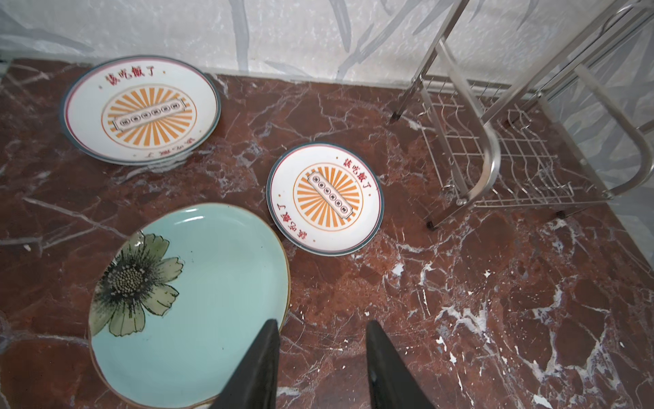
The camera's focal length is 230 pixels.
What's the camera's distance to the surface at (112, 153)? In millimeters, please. 307 mm or so.
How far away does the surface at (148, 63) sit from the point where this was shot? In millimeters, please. The depth is 374 mm.
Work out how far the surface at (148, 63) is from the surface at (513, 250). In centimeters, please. Straight line: 68.8 cm.
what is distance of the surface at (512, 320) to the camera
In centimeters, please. Depth: 34.6 cm.
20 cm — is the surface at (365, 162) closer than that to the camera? No.
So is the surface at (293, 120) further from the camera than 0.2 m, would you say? Yes.
